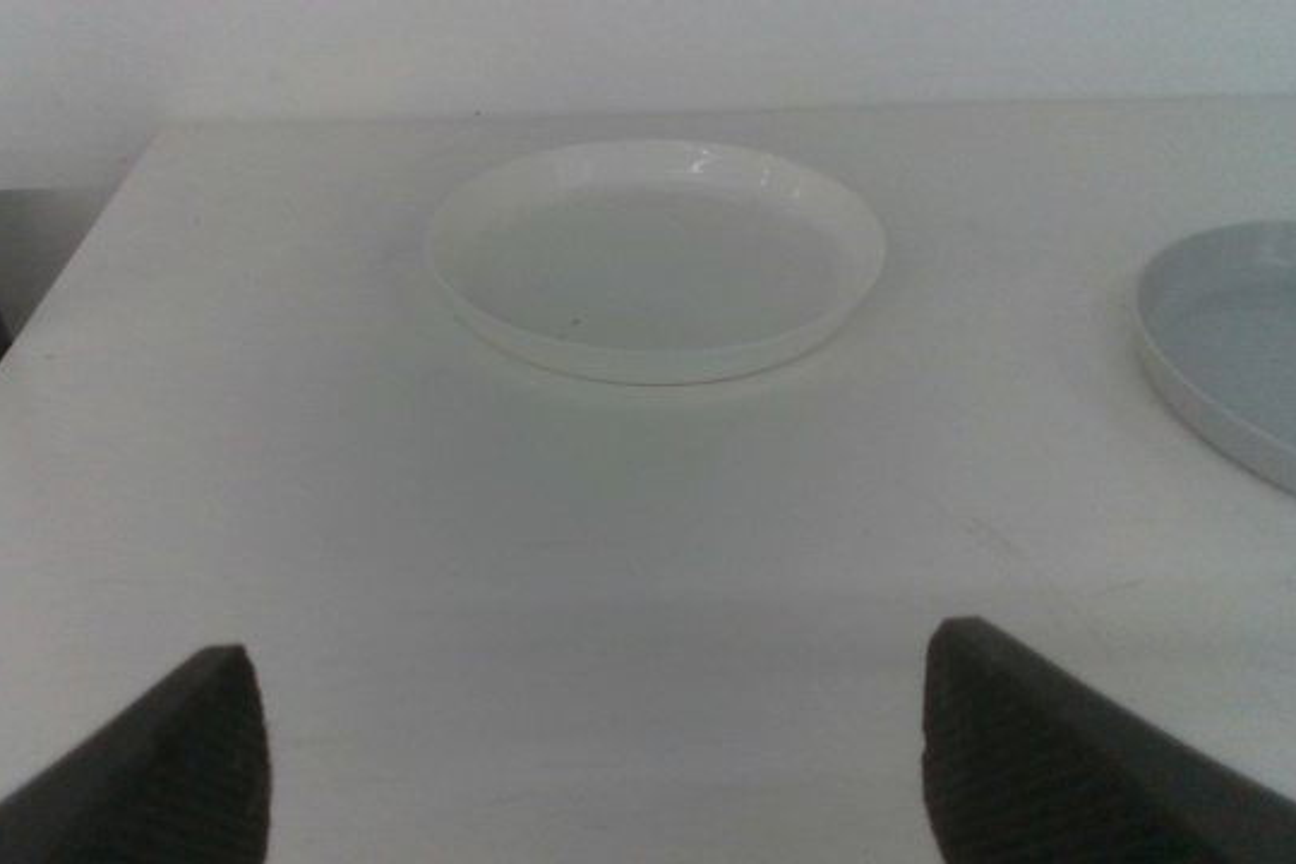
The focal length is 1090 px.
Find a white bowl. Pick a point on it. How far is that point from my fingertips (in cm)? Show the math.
Where the fingertips would meet: pixel (604, 715), depth ≈ 11.9 cm
White bowl: pixel (651, 262), depth ≈ 46.0 cm
Forward = object depth − fingertip depth = 46.0 − 11.9 = 34.1 cm
Right of the fingertips ≈ 3.2 cm
Down from the fingertips ≈ -10.3 cm
Total distance = √(forward² + right² + down²) = √(34.1² + 3.2² + (-10.3)²) = 35.8 cm
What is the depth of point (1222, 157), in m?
0.542
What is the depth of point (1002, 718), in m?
0.100
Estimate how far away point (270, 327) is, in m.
0.426
